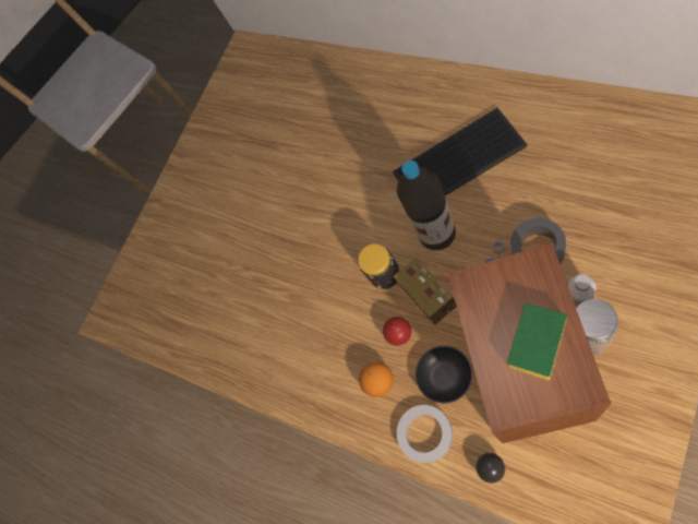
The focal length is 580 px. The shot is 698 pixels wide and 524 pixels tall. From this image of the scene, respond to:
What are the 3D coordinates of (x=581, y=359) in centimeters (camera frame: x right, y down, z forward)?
(36.6, 15.4, 89.6)

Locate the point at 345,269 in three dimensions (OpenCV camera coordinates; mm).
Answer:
(-9, 17, 1386)

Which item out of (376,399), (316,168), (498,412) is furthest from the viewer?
(316,168)

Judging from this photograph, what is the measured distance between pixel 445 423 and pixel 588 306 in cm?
36.8

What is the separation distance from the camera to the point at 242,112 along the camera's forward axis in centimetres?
165.5

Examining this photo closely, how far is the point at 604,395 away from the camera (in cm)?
86.8

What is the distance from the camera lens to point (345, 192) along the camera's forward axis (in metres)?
1.461

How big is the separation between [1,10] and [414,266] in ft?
6.204

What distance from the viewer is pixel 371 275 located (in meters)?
1.257

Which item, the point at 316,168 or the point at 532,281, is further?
the point at 316,168

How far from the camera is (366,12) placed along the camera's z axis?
1.458 metres

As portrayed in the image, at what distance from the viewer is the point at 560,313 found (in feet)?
2.943

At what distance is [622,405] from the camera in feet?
3.619

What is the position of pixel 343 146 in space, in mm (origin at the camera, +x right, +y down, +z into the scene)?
(-15, -300, 1512)

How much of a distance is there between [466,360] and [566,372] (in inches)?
12.68

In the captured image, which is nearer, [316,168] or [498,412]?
[498,412]

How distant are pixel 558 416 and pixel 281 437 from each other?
4.506 ft

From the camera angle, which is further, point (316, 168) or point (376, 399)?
point (316, 168)

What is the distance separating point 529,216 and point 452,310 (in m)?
0.277

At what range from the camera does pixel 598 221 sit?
48.89 inches

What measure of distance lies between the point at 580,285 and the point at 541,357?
28.2 centimetres

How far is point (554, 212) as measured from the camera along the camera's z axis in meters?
1.278

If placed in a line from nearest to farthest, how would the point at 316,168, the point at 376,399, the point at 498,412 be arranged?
the point at 498,412 → the point at 376,399 → the point at 316,168
